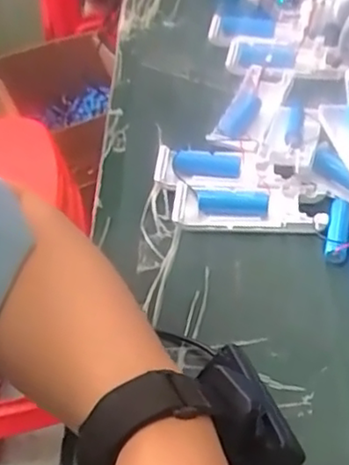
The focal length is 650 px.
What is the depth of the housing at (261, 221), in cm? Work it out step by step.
Endpoints: (172, 205), (326, 215)
Real size ≈ 10.7 cm
Apparent size = √((326 - 172)² + (215 - 205)²) = 154 px
Depth = focal length × real size / apparent size = 650 × 10.7 / 154 = 45.2 cm
